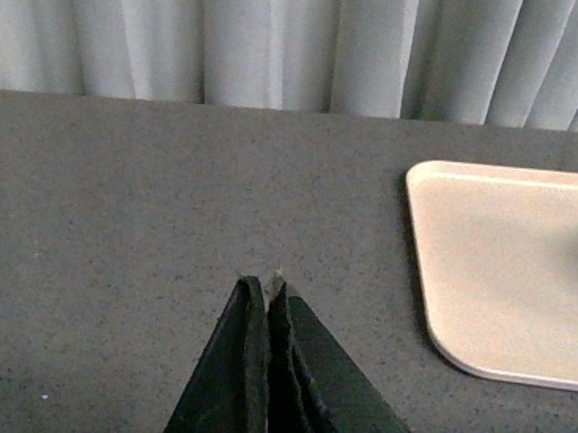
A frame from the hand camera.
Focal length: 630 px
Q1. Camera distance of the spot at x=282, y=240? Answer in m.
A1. 0.477 m

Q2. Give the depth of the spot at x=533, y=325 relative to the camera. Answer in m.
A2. 0.427 m

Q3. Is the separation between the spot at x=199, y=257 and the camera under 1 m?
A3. yes

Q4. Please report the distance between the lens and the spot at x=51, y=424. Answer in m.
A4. 0.332 m

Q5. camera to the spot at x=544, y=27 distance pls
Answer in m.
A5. 0.565 m

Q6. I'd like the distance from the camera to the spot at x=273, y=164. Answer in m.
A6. 0.567 m

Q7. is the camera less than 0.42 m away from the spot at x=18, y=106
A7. no

